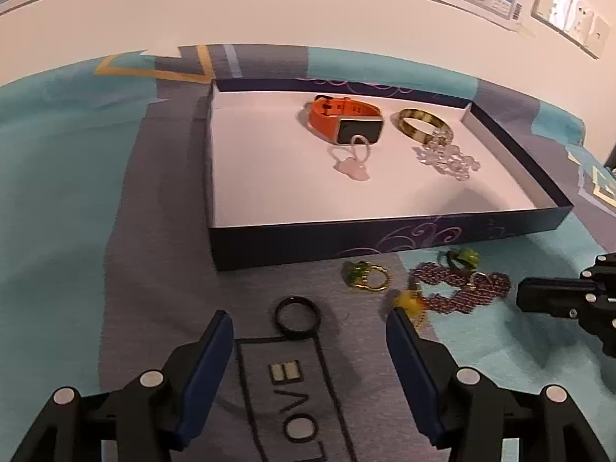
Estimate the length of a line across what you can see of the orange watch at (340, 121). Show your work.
Physical span ≈ 6.3 cm
Edges: (308, 118), (383, 126)
Apparent span = sqrt((383 - 308)^2 + (126 - 118)^2) = 75 px
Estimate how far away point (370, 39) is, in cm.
33.3
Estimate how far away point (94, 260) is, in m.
0.149
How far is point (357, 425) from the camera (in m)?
0.119
